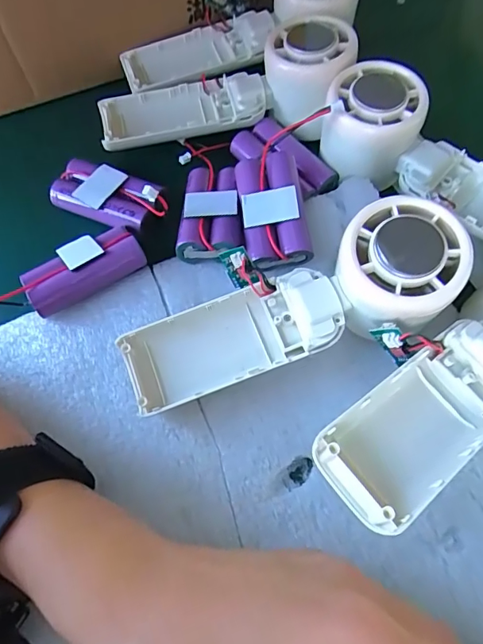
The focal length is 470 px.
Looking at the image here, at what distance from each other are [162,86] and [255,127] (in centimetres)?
7.0

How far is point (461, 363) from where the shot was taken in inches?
8.37

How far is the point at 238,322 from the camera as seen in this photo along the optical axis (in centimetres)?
23.8

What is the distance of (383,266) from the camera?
0.21 metres

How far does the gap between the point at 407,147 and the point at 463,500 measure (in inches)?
7.54

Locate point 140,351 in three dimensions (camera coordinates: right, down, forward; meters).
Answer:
(-0.051, 0.015, 0.237)

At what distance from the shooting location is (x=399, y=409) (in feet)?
0.65

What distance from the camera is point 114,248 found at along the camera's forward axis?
26.5cm

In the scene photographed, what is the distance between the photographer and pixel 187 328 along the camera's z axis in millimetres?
236

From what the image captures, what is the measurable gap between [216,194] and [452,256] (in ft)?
0.45

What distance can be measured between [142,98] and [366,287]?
21.3cm

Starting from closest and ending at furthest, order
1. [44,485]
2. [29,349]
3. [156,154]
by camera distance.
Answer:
[44,485] → [29,349] → [156,154]

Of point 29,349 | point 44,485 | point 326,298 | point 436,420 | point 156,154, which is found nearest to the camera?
point 44,485

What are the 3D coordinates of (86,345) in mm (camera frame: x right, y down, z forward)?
(-82, 12, 251)

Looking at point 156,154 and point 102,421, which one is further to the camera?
point 156,154

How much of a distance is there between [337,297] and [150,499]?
128 mm

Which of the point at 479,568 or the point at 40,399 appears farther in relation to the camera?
the point at 40,399

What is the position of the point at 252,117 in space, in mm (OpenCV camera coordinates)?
(7, -131, 304)

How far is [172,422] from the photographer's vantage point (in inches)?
9.10

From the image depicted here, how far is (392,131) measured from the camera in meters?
0.26

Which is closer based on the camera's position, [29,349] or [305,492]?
[305,492]

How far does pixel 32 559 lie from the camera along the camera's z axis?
15.3 cm

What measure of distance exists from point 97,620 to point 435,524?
14.7 cm
